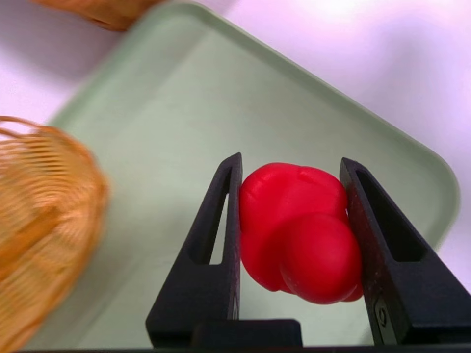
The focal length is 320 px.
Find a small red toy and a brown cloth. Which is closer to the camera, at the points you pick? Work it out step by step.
Small red toy: at (301, 258), depth ≈ 9.6 cm
Brown cloth: at (114, 13), depth ≈ 22.9 cm
Compare the depths: 9.6 < 22.9
Closer to the camera: small red toy
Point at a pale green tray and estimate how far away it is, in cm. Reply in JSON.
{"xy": [195, 97], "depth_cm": 24.2}
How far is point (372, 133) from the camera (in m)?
0.23
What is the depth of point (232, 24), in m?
0.25
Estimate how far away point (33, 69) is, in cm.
24.9
